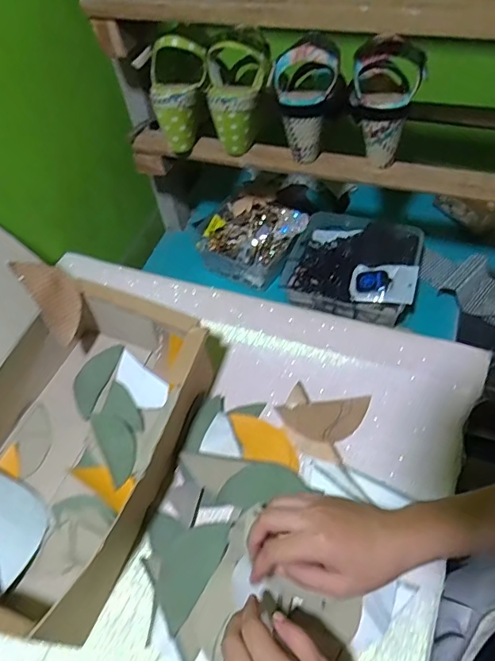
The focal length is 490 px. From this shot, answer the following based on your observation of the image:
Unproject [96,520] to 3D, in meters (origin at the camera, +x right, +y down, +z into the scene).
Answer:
(-0.153, 0.193, 0.499)

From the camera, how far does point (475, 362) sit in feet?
1.912

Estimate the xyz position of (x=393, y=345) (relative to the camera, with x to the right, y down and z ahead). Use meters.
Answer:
(0.179, 0.018, 0.599)

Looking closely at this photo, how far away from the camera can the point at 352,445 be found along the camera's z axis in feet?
1.804

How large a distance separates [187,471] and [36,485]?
0.179m

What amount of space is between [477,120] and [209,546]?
0.673 meters

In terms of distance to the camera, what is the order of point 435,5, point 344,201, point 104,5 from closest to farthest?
point 435,5
point 104,5
point 344,201

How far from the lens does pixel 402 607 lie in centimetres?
46.0

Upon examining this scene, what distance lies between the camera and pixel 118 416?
0.586 meters

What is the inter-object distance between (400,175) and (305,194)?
14.72 inches

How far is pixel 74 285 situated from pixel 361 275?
42.9 centimetres

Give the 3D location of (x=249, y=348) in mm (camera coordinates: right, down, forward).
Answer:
(3, 23, 625)

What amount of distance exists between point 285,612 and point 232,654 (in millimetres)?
108

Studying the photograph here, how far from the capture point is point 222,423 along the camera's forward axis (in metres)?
0.561

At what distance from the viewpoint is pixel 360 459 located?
21.24 inches

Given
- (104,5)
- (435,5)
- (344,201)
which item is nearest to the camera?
(435,5)

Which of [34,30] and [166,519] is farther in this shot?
[34,30]

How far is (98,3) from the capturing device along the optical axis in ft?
1.899

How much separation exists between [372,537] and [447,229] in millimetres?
673

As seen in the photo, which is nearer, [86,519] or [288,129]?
[86,519]

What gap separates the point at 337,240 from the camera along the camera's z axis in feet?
2.748

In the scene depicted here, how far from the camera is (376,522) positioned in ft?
1.256
